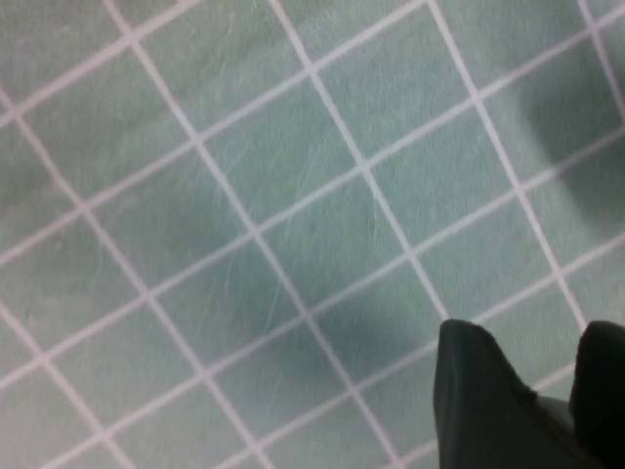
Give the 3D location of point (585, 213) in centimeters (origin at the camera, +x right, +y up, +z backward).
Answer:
(10.2, 1.1, -21.9)

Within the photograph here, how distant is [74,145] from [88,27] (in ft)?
0.12

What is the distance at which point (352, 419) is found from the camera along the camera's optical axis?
0.23m

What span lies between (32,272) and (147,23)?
0.09 m

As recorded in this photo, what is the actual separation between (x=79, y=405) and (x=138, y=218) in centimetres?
7.5

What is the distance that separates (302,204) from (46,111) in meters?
0.09

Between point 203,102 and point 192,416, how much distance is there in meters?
0.12

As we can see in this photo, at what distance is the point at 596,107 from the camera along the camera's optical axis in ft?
0.69

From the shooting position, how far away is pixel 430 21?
0.20m

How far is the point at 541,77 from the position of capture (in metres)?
0.21

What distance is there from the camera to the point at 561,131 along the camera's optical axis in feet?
0.69

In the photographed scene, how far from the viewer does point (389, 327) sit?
224mm

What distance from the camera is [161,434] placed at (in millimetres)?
227

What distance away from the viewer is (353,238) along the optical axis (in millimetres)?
215

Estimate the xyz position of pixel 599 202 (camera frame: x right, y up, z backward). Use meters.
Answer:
(0.107, 0.015, -0.218)

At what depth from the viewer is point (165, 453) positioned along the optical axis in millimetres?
229

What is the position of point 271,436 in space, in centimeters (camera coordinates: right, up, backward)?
(-1.3, -7.5, -23.1)

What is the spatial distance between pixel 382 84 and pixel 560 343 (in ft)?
0.40
